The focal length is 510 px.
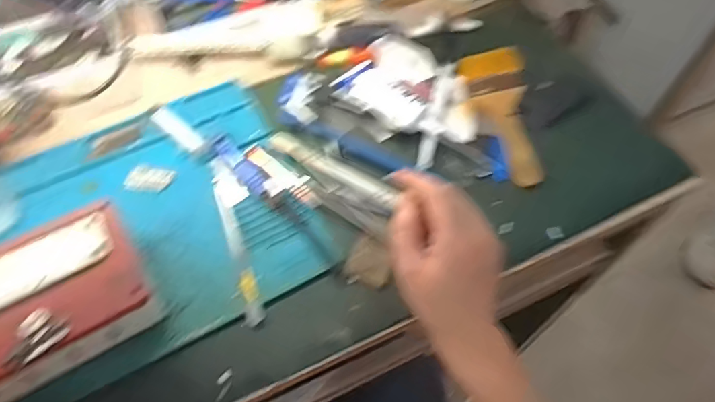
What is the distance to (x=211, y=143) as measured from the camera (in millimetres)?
508

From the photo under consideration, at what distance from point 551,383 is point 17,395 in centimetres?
114.2

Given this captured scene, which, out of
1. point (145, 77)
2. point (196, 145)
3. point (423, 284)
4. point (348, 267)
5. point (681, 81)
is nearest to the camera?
point (423, 284)

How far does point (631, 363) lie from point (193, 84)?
1.134 m

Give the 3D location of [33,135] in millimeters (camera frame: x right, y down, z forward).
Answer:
(-336, -70, 532)

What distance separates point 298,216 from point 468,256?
165 mm

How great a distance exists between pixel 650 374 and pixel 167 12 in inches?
47.81

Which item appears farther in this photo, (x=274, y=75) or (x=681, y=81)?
(x=681, y=81)

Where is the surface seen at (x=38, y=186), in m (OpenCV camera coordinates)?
(-0.305, -0.015, 0.492)

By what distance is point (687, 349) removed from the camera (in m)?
1.188

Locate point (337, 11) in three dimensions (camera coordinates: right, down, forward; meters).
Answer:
(-0.024, -0.219, 0.578)

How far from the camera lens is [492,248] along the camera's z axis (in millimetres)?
390

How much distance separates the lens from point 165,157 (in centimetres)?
50.8

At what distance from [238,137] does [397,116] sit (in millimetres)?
161

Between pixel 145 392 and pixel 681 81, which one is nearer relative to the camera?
pixel 145 392

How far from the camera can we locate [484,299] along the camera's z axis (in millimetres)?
405

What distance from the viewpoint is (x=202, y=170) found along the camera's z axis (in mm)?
500

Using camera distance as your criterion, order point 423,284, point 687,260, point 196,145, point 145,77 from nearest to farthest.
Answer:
point 423,284 → point 196,145 → point 145,77 → point 687,260

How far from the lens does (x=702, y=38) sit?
1.073 meters

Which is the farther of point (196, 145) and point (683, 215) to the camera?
point (683, 215)

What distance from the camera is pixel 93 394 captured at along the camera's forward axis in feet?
1.322

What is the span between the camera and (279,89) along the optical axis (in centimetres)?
55.8

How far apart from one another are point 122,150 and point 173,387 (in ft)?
0.785
